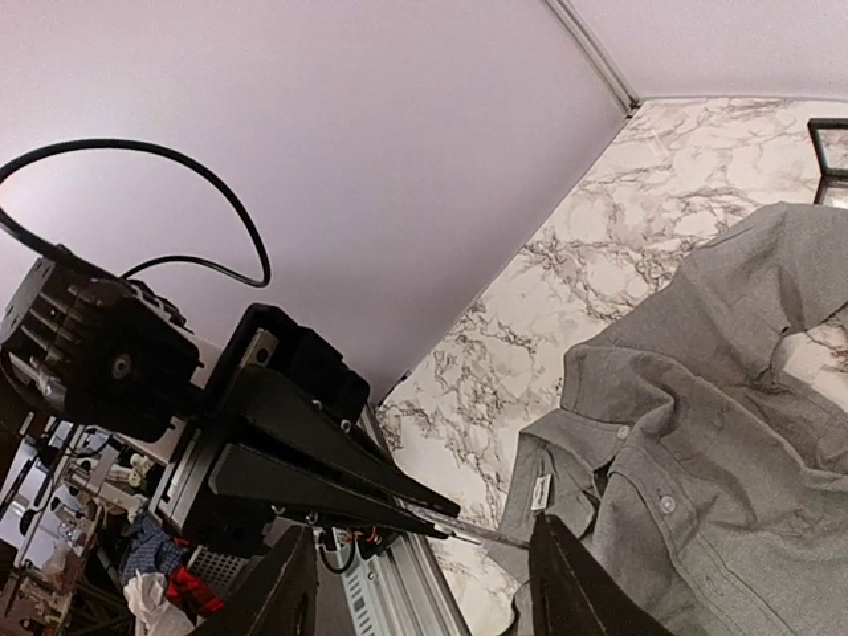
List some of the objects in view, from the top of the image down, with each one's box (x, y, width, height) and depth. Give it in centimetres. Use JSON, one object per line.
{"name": "gray shirt", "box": [501, 204, 347, 432], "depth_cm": 25.3}
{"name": "red cloth", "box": [166, 566, 57, 54], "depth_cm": 57.7}
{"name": "white cloth", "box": [123, 574, 72, 62], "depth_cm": 56.4}

